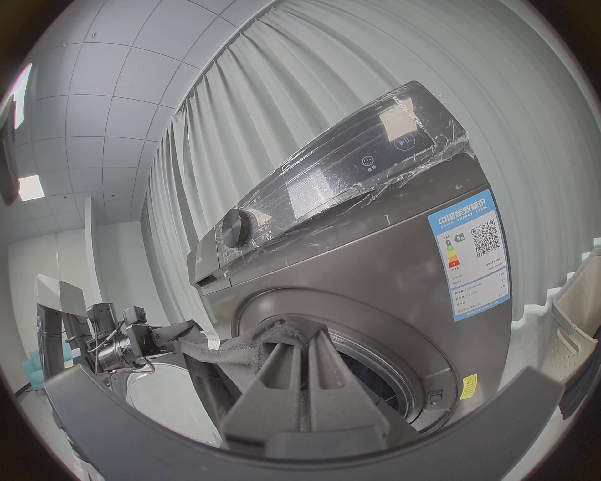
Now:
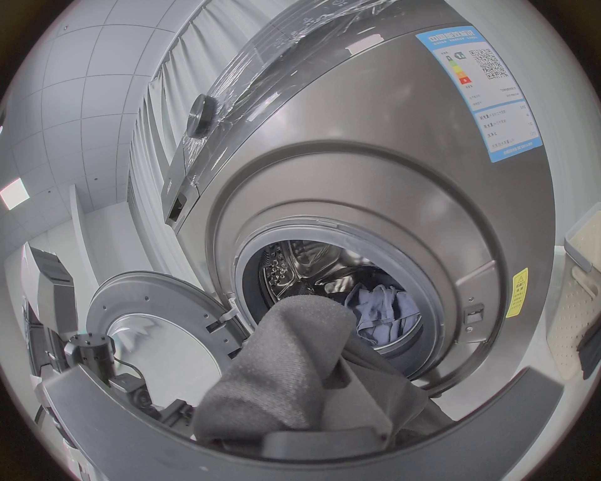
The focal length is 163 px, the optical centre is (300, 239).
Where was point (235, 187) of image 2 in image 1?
[265, 292]
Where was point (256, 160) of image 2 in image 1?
[284, 285]
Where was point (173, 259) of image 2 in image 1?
[181, 291]
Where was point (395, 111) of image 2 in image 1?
[389, 283]
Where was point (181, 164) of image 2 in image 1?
[214, 253]
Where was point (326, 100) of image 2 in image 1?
[341, 265]
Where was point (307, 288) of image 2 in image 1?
hidden
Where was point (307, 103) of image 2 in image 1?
[327, 262]
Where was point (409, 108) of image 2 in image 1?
[400, 283]
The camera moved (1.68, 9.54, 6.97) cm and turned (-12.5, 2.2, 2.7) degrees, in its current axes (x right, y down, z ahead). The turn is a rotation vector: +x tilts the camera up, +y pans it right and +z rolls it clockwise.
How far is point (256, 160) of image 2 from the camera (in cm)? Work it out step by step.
Match in image 1: (284, 285)
Lens distortion: too large to triangulate
Depth ≈ 15.2 cm
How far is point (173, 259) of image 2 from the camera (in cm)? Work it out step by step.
Match in image 1: (181, 291)
Lens distortion: too large to triangulate
Depth ≈ 149.6 cm
